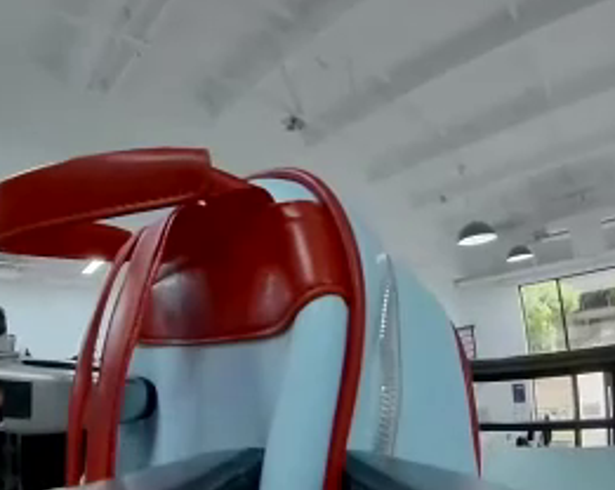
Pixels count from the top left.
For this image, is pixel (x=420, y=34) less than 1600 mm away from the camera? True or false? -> false
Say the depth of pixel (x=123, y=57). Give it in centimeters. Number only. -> 269.8
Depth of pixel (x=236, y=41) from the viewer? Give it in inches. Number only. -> 124.0
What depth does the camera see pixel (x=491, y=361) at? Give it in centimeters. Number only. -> 117.9
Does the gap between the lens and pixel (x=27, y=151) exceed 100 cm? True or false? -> true
